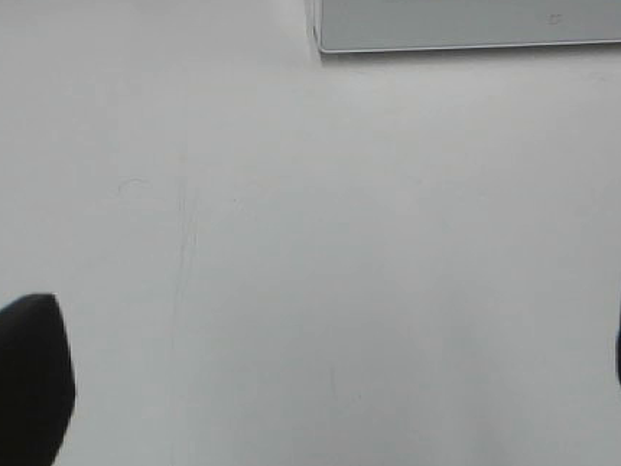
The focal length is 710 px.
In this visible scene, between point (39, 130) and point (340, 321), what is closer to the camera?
point (340, 321)

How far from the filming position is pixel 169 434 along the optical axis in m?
0.367

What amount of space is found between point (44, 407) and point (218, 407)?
0.265 meters

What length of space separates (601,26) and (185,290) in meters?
0.351

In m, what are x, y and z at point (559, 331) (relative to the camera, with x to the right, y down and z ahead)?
(0.138, 0.054, 0.398)

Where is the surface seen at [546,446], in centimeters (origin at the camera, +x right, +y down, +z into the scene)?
(11.7, 10.5, 36.2)

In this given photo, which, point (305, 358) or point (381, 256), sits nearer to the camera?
point (305, 358)

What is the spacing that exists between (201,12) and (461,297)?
0.314 metres

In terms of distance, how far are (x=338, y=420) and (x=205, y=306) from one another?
0.318ft

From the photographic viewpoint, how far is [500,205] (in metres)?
0.448

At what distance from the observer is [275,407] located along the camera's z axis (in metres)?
0.374

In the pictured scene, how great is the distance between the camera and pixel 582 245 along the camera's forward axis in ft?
1.409

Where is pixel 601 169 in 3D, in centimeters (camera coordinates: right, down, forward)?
(19.4, -4.2, 46.6)

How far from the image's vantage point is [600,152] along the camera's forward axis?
1.559 feet

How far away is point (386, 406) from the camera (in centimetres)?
37.4

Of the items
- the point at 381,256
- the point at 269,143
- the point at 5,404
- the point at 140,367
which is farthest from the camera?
the point at 269,143

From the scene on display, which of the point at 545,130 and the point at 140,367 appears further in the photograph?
the point at 545,130

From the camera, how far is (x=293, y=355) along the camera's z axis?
0.390 metres

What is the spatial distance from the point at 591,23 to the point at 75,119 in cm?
37.3

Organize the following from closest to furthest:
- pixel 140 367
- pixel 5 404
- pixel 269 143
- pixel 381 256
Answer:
pixel 5 404 < pixel 140 367 < pixel 381 256 < pixel 269 143

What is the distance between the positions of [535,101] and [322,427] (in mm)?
282

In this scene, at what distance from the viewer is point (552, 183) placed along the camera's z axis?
0.459m

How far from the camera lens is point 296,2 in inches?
22.46
